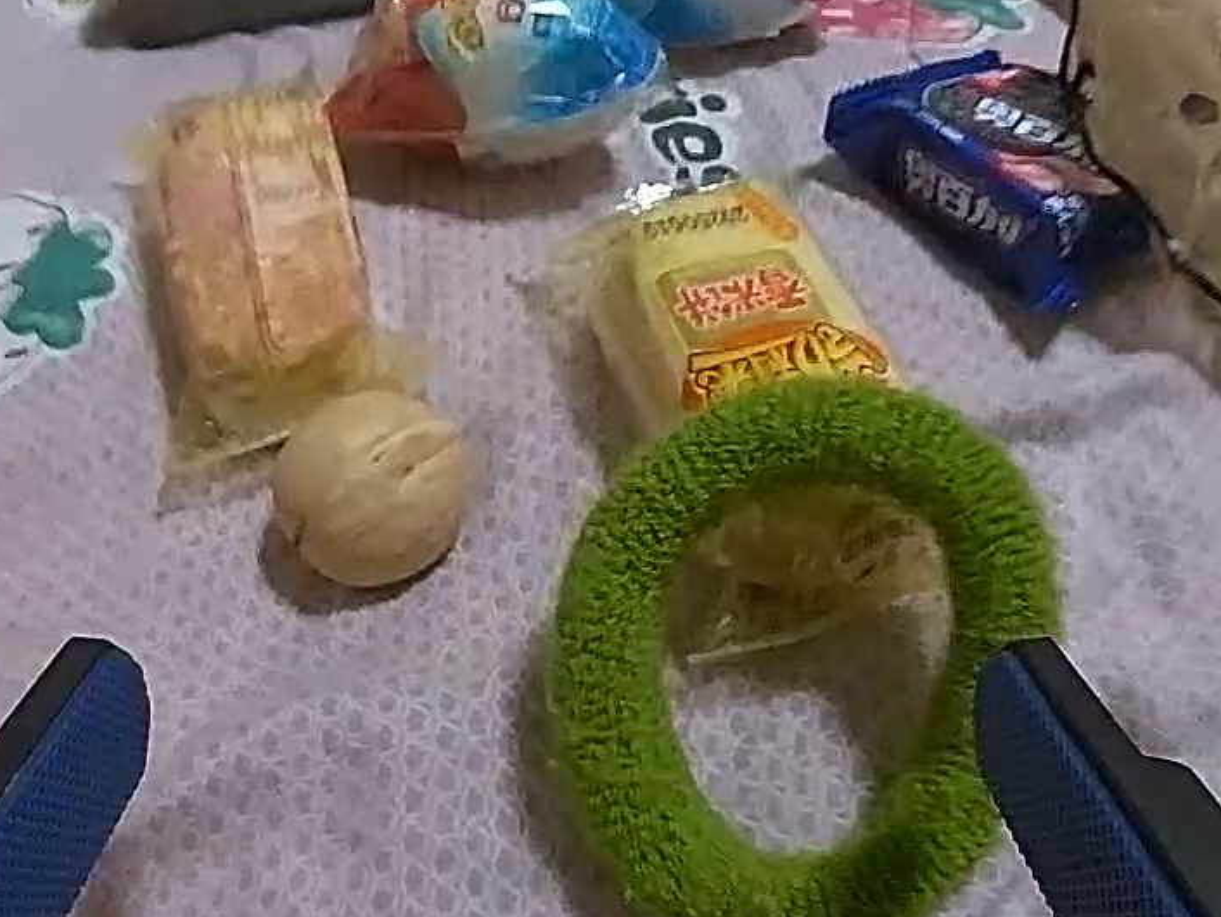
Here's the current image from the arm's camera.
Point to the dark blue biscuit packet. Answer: (984, 179)
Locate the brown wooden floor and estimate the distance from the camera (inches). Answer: No brown wooden floor in view, so I can't say.
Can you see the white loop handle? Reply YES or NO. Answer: NO
